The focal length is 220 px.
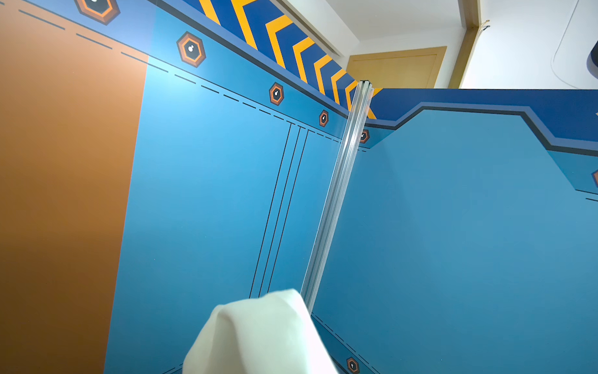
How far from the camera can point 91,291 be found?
339 mm

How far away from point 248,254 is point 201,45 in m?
0.450

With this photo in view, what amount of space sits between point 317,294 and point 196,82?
757mm

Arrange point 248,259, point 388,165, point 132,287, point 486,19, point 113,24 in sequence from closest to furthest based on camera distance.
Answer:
point 113,24 → point 132,287 → point 248,259 → point 388,165 → point 486,19

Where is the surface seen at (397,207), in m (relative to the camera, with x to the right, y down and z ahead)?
(0.290, 0.055, 0.662)

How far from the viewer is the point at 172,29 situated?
0.321m

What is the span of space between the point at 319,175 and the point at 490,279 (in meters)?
0.480

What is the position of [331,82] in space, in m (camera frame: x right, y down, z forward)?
(0.091, -0.282, 0.629)

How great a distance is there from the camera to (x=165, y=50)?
1.057 feet

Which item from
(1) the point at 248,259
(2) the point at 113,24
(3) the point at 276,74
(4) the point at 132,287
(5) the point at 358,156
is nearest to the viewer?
(2) the point at 113,24

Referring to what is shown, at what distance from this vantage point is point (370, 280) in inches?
27.63

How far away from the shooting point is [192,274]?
1.536ft

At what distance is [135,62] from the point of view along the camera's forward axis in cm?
30.0

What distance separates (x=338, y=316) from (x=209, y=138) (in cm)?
68.9

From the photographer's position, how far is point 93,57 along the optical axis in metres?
0.268

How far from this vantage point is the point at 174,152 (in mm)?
372

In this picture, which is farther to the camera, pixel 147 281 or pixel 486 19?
pixel 486 19

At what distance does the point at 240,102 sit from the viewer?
43.7 centimetres

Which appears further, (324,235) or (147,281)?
(324,235)

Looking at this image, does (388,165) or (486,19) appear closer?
(388,165)

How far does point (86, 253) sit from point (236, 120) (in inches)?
12.69

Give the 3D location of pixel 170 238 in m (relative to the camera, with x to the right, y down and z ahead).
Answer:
(-0.248, 0.093, 0.410)

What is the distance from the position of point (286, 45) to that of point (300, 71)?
0.067 m
